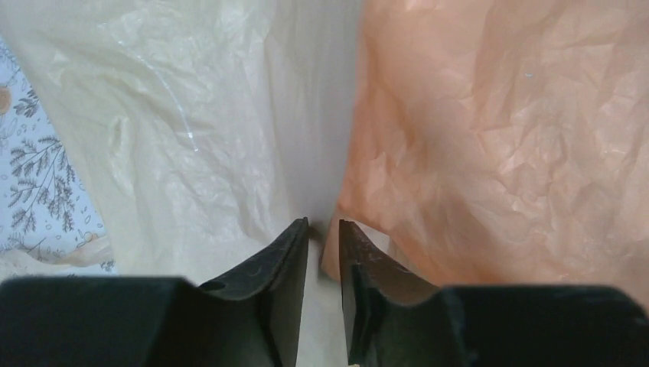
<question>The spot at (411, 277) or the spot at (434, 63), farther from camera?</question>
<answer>The spot at (434, 63)</answer>
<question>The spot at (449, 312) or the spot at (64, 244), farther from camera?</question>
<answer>The spot at (64, 244)</answer>
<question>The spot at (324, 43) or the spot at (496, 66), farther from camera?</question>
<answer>The spot at (324, 43)</answer>
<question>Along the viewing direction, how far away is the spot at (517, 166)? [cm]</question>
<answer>16.8 cm</answer>
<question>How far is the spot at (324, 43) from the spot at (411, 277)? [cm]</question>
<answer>16.4 cm</answer>
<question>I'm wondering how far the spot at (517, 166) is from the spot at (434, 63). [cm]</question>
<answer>7.1 cm</answer>
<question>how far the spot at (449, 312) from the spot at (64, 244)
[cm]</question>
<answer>34.9 cm</answer>
